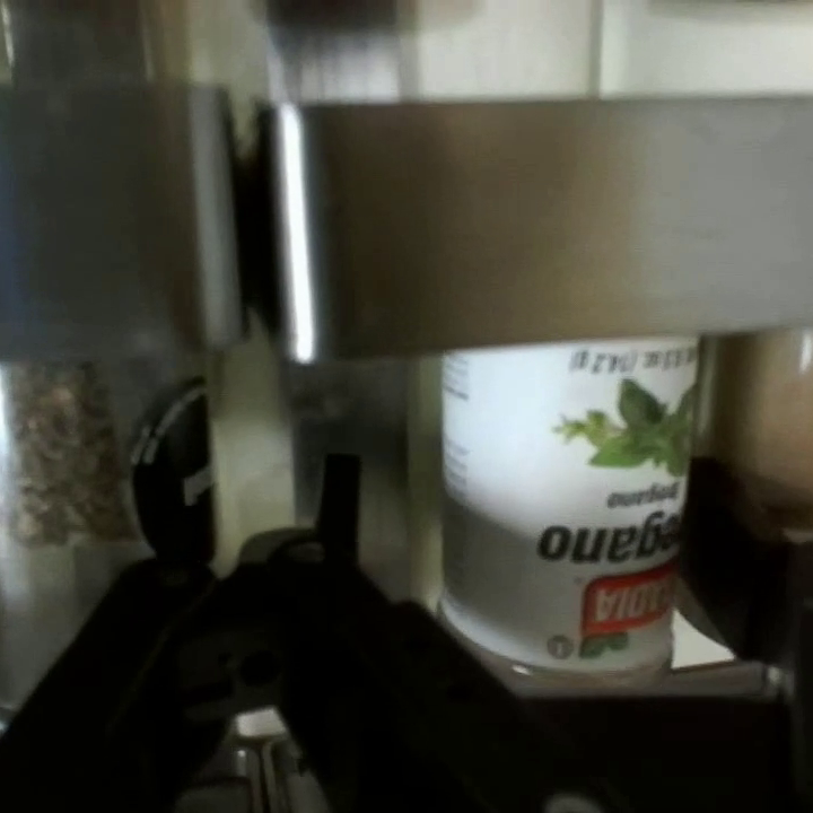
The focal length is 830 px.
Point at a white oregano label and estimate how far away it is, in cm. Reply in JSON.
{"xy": [567, 413], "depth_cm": 13.1}
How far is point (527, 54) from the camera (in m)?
0.162
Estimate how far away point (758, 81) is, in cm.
17.2
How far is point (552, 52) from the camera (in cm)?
16.3
